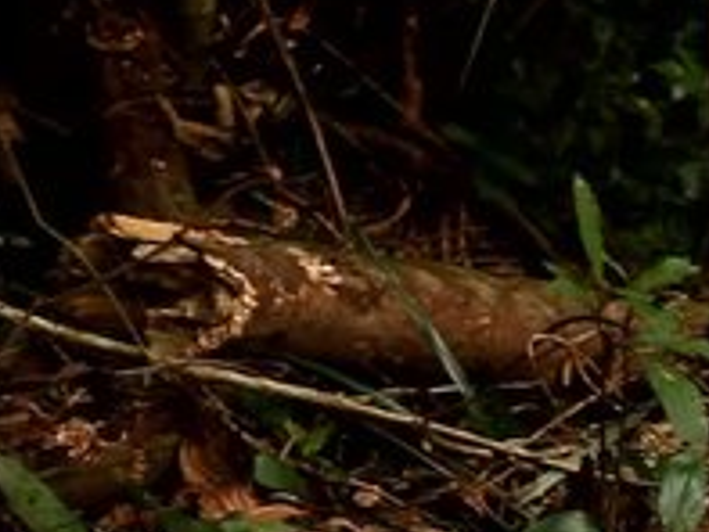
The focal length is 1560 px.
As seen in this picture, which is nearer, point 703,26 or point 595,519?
point 595,519

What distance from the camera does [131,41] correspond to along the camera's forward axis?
2.51m

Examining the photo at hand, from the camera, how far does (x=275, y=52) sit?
9.29ft

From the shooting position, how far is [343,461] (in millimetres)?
2181

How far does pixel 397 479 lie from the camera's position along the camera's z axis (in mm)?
2158

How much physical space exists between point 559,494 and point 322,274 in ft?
1.49

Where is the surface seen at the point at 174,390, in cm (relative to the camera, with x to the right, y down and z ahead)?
(-24, 17, 210)

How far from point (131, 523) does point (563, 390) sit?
0.70m

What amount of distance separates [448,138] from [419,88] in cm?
11

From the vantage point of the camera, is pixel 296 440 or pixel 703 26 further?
pixel 703 26

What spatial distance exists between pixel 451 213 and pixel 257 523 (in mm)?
1147

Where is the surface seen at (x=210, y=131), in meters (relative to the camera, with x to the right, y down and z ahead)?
(-0.25, -0.23, 2.65)

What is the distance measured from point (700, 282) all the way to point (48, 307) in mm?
1198

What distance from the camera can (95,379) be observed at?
2.14m

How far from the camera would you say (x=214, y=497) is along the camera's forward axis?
6.61 ft

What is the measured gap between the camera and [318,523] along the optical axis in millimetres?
2017

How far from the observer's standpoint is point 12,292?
7.92ft

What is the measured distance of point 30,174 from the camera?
2.59 metres

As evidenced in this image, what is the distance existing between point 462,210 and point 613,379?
82cm

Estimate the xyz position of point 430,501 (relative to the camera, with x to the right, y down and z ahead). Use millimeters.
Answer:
(97, 313, 2113)
